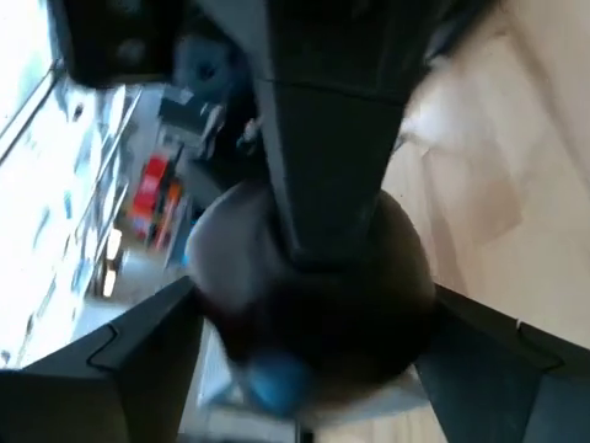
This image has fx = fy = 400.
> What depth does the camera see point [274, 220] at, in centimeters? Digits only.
8.3
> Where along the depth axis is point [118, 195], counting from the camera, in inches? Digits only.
184.1
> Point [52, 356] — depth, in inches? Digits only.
2.4
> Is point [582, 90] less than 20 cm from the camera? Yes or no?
no
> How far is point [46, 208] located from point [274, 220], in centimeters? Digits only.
497.8
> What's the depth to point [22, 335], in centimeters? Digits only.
425.7
